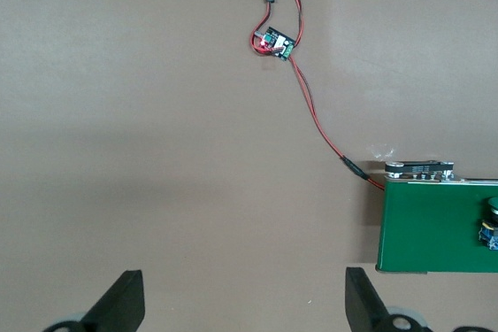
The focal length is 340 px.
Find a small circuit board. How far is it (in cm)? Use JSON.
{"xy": [274, 41], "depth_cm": 54.3}
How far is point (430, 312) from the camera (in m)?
0.644
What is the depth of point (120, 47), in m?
0.543
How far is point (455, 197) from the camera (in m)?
0.534
